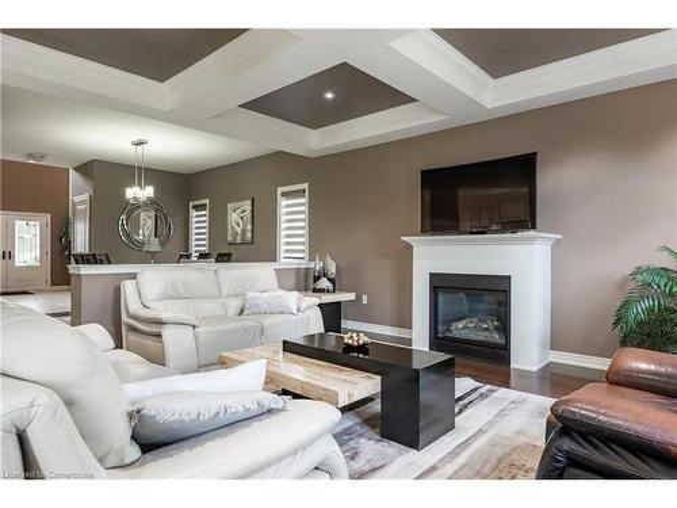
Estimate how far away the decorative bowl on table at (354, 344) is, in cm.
285.5
